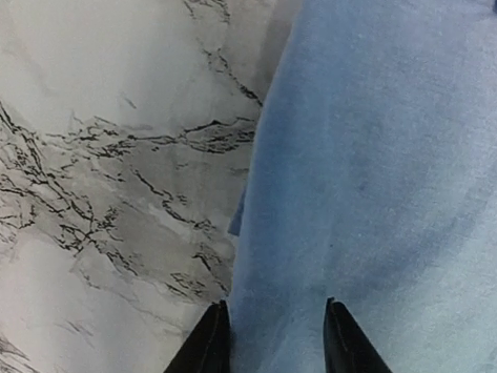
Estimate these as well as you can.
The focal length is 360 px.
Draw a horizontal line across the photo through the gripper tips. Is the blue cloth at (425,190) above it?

Yes.

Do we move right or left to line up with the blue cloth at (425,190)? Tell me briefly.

Right, no doubt.

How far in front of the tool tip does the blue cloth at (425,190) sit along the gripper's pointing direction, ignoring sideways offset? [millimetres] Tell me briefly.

Close to 12 mm.

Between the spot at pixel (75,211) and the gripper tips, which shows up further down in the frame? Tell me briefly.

The gripper tips are further down in the frame.

